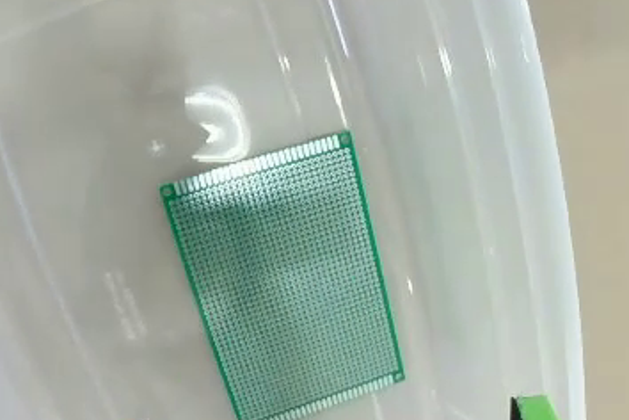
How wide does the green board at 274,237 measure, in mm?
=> Around 79 mm, I'd say.
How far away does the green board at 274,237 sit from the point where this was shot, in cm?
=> 26.5 cm or so.
